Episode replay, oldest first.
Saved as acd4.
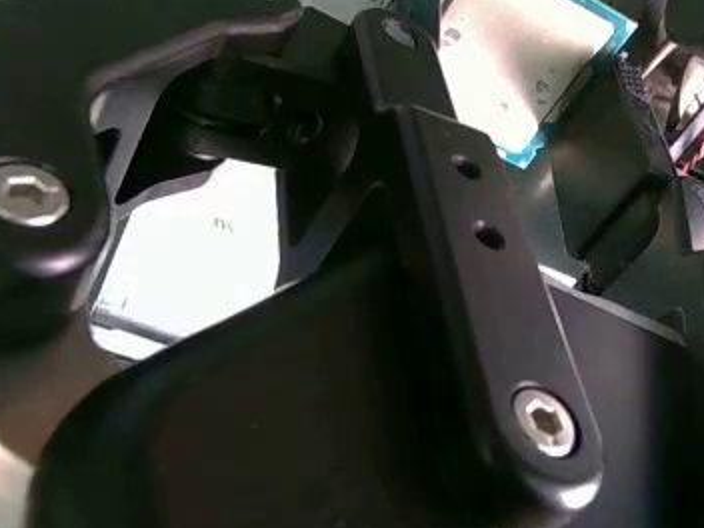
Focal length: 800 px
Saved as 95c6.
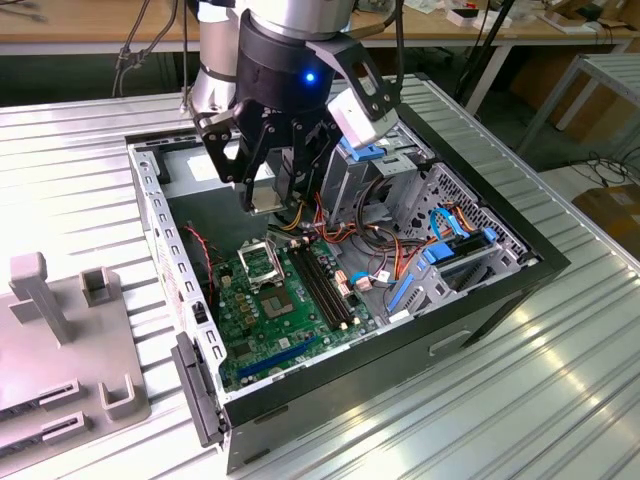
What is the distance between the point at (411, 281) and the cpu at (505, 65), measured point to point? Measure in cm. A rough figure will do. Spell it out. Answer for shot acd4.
Eight centimetres.

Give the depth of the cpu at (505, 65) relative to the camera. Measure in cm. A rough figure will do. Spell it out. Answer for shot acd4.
Fifteen centimetres.

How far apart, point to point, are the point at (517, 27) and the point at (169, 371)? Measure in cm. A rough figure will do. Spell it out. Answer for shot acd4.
Eleven centimetres.

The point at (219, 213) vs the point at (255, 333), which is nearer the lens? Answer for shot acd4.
The point at (255, 333).

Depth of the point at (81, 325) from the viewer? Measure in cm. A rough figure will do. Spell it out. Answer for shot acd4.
Eight centimetres.

